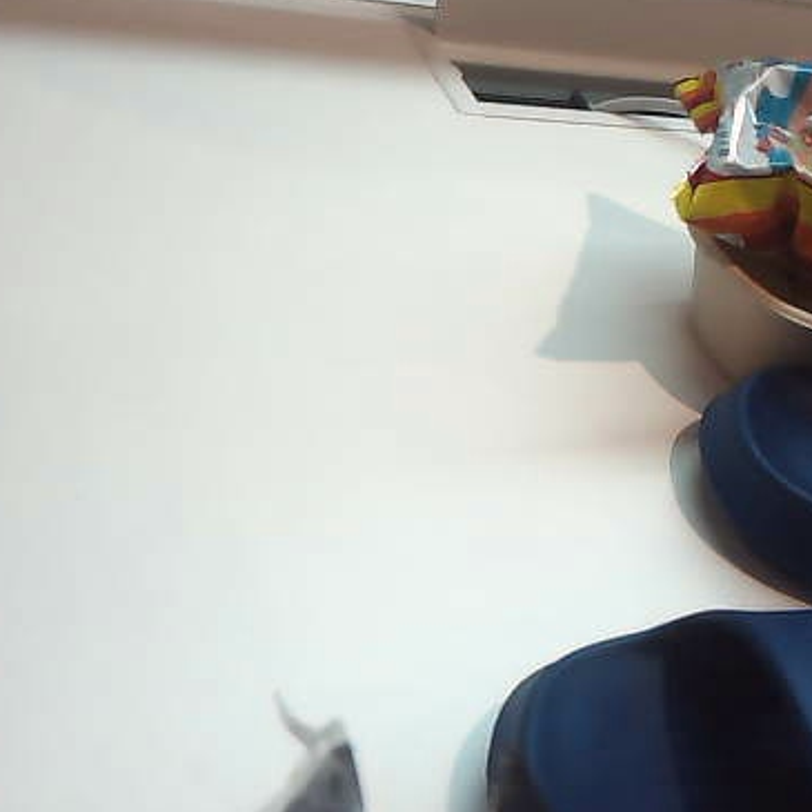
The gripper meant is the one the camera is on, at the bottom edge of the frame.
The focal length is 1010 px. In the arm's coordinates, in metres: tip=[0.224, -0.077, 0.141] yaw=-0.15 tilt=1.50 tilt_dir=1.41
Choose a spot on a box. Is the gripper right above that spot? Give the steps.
Box: pixel (768, 321)
Going straight down, the gripper lands: below the picture
Error right in the picture ≈ 0.105 m
Error up in the picture ≈ 0.238 m
Picture right, in the arm's axes = (cos(yaw), sin(yaw)) = (cos(-0.15), sin(-0.15)) = (0.989, -0.149)
Picture up, in the arm's axes = (-sin(yaw), cos(yaw)) = (0.149, 0.989)
Move = error right × picture right + error up × picture up = 0.105 × (0.989, -0.149) + 0.238 × (0.149, 0.989) = (0.139, 0.220) m
New position = tip + move = (0.224, -0.077) + (0.139, 0.220) = (0.363, 0.143) m
Distance to move = √(0.139² + 0.220²) = 0.260 m
Lined up (within 0.02 m)? 0.260 ≥ 0.02, so no
